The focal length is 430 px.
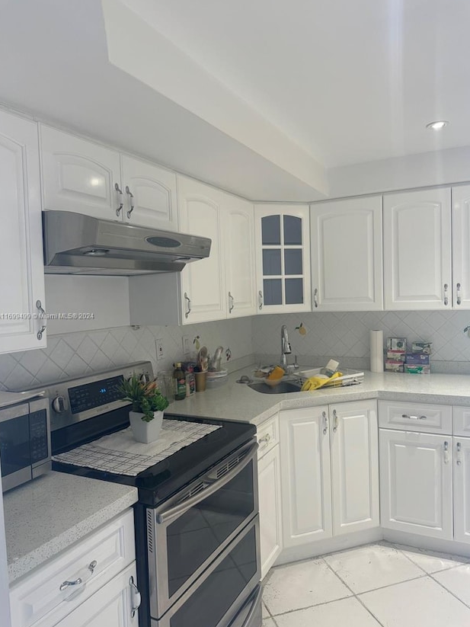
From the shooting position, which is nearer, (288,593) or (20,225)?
(20,225)

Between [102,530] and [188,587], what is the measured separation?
0.45m

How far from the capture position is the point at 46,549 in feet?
3.56

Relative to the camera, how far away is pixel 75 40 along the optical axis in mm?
1097

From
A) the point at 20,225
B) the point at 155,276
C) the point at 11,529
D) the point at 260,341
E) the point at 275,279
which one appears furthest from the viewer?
the point at 260,341

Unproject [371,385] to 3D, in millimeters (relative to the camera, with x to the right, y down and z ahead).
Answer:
(839, 445, 2641)

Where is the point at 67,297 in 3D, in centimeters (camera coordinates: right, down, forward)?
(-73, -7, 189)

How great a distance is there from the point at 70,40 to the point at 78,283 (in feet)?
3.49

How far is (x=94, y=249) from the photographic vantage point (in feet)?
4.89

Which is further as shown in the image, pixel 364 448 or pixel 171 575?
pixel 364 448

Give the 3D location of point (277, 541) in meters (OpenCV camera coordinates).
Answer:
(0.23, 1.23, 2.32)

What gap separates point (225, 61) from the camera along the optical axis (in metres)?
1.50

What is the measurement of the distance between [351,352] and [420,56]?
2081mm

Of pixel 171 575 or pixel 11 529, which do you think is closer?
pixel 11 529

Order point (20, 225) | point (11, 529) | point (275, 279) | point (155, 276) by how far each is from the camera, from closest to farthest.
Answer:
point (11, 529) < point (20, 225) < point (155, 276) < point (275, 279)

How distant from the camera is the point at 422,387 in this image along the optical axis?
100 inches

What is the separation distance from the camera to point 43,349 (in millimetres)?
1787

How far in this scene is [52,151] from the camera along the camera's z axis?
4.89 ft

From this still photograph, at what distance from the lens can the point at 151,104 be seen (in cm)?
140

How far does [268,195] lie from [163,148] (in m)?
1.04

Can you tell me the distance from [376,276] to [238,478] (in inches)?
64.1

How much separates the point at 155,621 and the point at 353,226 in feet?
7.85

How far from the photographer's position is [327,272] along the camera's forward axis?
9.68 ft
